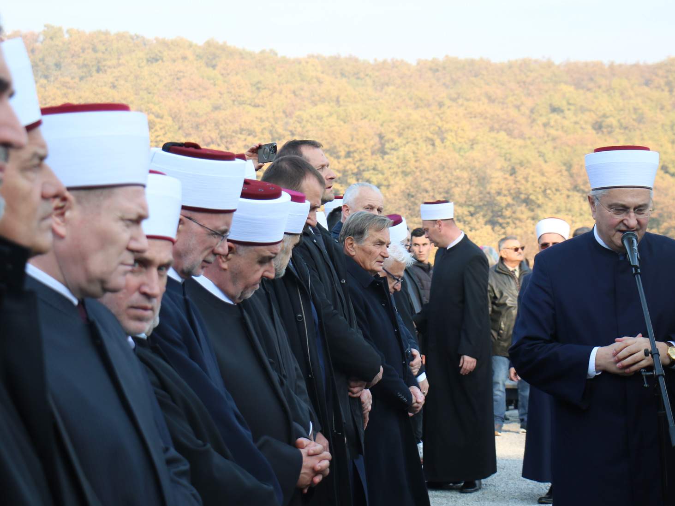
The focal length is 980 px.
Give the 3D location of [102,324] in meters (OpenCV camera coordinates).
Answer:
(-0.54, 0.16, 2.23)

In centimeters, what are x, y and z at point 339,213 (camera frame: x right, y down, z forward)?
(2, -33, 822)

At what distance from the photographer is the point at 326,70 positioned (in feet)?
212

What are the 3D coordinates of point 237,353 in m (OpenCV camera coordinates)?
(-0.34, 0.34, 3.36)

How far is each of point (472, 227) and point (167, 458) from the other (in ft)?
151

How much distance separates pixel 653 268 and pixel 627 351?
1.61ft

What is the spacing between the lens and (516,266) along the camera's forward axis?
34.8ft

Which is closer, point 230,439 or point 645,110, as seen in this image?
point 230,439

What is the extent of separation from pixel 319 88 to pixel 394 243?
5478 centimetres

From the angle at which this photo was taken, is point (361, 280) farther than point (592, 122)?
No

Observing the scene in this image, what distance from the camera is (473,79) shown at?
216 ft

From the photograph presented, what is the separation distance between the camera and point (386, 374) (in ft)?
19.3

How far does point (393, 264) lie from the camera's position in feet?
23.1

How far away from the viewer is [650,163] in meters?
4.42

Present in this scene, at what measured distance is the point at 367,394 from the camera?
214 inches

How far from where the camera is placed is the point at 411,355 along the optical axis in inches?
264

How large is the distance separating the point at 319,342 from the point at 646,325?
4.90 feet

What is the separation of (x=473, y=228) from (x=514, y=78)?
21.6 meters

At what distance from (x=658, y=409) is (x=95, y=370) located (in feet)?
9.08

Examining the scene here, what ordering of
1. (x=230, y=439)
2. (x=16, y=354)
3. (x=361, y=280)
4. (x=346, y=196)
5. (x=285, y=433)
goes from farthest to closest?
(x=346, y=196) → (x=361, y=280) → (x=285, y=433) → (x=230, y=439) → (x=16, y=354)

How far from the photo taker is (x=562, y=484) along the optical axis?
430 cm

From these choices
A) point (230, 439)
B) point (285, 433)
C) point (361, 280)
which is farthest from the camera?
point (361, 280)
